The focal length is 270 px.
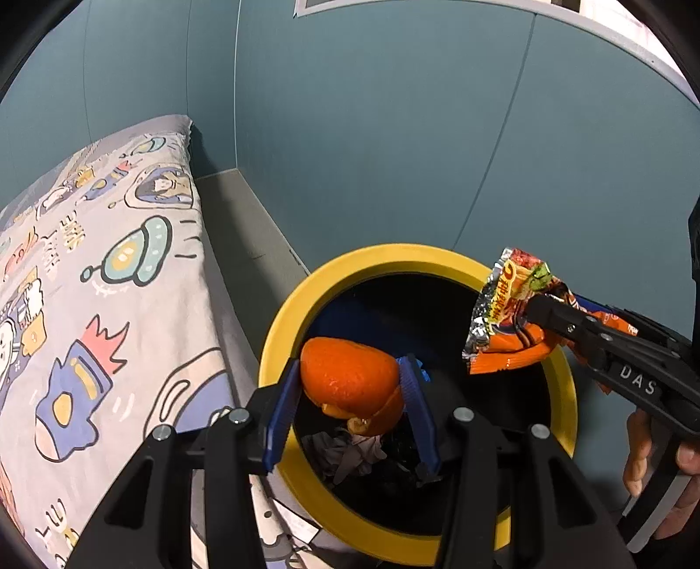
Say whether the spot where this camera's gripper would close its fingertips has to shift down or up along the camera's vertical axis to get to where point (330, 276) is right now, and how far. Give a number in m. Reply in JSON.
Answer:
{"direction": "up", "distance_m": 0.052}

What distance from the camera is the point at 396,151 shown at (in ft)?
1.34

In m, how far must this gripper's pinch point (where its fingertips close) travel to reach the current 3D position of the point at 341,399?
0.03

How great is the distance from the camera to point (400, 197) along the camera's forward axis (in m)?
0.45

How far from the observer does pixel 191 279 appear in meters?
0.28

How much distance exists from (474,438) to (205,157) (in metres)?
1.74

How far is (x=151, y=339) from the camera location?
223mm

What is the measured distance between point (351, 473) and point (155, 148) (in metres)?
0.91

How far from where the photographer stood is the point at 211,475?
0.160 feet

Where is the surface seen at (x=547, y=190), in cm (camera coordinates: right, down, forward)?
(22.8, -12.3, 23.0)

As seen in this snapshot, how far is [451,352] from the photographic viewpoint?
1.037ft

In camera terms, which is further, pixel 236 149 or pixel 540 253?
pixel 236 149

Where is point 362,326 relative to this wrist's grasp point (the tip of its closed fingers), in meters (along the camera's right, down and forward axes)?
(0.013, -0.005, 0.147)

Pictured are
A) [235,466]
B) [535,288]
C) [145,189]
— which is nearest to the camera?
[235,466]

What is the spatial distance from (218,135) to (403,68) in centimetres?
137.7

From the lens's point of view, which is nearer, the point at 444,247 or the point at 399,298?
the point at 399,298

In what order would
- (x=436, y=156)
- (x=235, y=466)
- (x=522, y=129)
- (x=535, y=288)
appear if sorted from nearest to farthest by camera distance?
(x=235, y=466) < (x=535, y=288) < (x=522, y=129) < (x=436, y=156)

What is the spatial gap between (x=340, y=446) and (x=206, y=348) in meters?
0.19

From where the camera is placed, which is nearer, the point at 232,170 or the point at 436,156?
the point at 436,156

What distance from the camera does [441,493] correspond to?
0.812 feet

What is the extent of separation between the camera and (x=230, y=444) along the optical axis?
0.06 meters

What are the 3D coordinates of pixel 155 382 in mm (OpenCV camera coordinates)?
(-184, 80, 197)

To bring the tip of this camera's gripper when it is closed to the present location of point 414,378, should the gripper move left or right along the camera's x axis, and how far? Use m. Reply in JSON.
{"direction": "right", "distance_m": 0.025}

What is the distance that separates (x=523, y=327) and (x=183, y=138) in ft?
3.60

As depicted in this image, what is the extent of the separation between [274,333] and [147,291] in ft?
0.70

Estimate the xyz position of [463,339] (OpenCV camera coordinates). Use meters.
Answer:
(0.134, 0.050, 0.295)

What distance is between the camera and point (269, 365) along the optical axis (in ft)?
0.53
